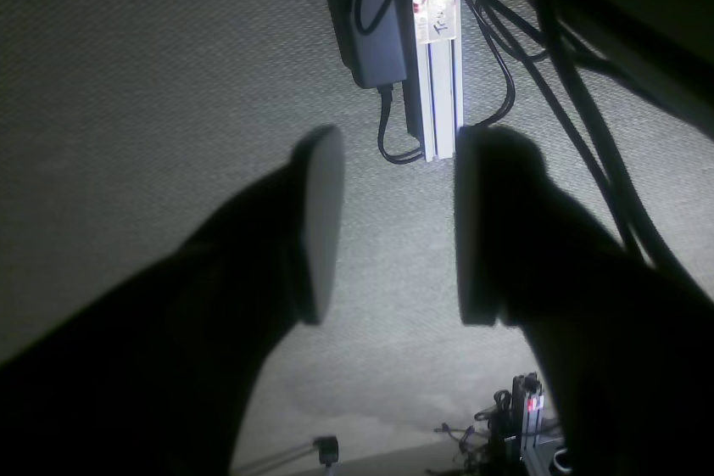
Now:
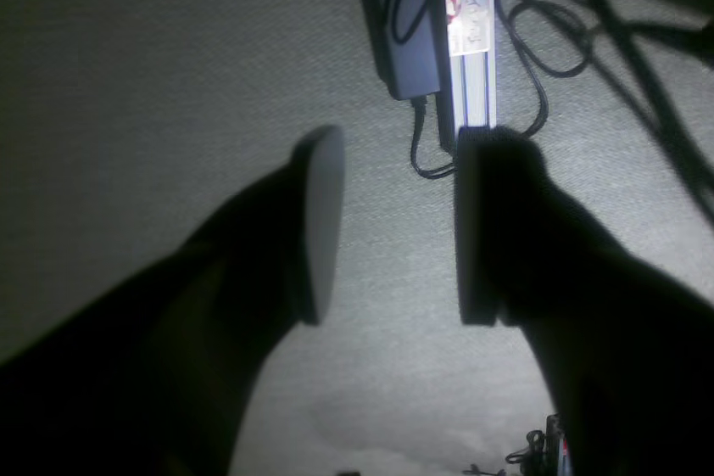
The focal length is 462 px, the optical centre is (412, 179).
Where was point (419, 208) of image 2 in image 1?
[387, 192]
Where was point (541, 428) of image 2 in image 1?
[507, 388]
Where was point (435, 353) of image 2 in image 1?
[406, 326]
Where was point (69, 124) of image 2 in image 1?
[16, 115]
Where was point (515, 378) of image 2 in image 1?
[484, 345]
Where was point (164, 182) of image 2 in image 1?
[123, 172]
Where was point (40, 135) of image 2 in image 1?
out of view
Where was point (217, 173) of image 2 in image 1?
[179, 162]
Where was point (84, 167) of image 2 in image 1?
[36, 159]
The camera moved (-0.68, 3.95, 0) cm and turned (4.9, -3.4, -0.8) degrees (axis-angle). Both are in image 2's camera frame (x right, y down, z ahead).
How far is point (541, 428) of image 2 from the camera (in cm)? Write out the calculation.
Match in image 1: (507, 388)
Lens distortion: small
With the camera's turn undone = (507, 388) rotated by (-4.9, 3.4, 0.8) degrees = (538, 443)
Shift in y = 443 - 428 = 15 px
Pixels from centre = 443 - 179 = 264 px
Depth = (focal length × move down - pixels from centre × move ahead) / shift = (462 × 3.95 - 264 × 0) / 15 = (1824.9 - 0) / 15 = 1824.9 / 15 = 121.7 cm
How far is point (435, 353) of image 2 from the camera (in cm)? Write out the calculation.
Match in image 1: (406, 326)
Lens distortion: small
With the camera's turn undone = (406, 326) rotated by (-4.9, 3.4, 0.8) degrees = (431, 371)
Shift in y = 371 - 353 = 18 px
Pixels from centre = 371 - 179 = 192 px
Depth = (focal length × move down - pixels from centre × move ahead) / shift = (462 × 3.95 - 192 × 0) / 18 = (1824.9 - 0) / 18 = 1824.9 / 18 = 101.4 cm
